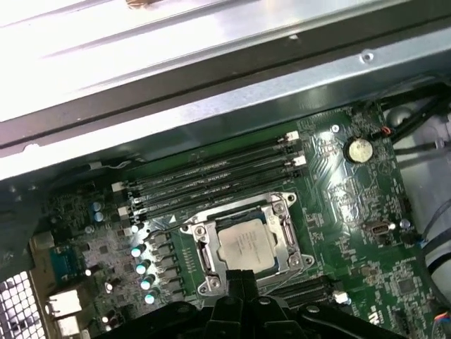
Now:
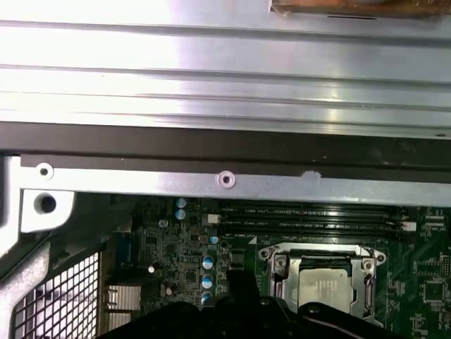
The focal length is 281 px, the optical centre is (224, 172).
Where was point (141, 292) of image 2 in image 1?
[79, 293]
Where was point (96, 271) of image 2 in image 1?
[28, 288]
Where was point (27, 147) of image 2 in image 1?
out of view
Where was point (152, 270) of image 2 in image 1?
[89, 273]
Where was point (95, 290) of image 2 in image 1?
[33, 304]
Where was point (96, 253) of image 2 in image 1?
[23, 273]
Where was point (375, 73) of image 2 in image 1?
[243, 32]
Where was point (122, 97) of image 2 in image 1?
hidden
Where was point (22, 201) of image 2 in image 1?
out of view
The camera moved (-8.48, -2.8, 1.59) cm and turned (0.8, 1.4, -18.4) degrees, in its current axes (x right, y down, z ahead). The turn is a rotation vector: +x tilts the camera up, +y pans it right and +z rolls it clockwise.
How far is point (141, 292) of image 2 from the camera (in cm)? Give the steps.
In image 1: (79, 293)
Lens distortion: small
With the camera's turn undone = (79, 293) rotated by (-0.8, -1.4, 18.4) degrees = (37, 245)
Disparity in x = 37 - 141 = -104 px
Pixels from centre = 37 - 224 = -187 px
Depth = (focal length * move right - pixels from centre * move ahead) / disparity = (281 * (-8.48) - (-187) * 1.59) / (-104) = (-2382.88 - (-297.33)) / (-104) = -2085.55 / (-104) = 20.1 cm
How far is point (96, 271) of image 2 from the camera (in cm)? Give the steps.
In image 1: (28, 288)
Lens distortion: small
With the camera's turn undone = (28, 288) rotated by (-0.8, -1.4, 18.4) degrees = (-11, 224)
Disparity in x = -11 - 96 = -107 px
Pixels from centre = -11 - 224 = -235 px
Depth = (focal length * move right - pixels from centre * move ahead) / disparity = (281 * (-8.48) - (-235) * 1.59) / (-107) = (-2382.88 - (-373.65)) / (-107) = -2009.23 / (-107) = 18.8 cm
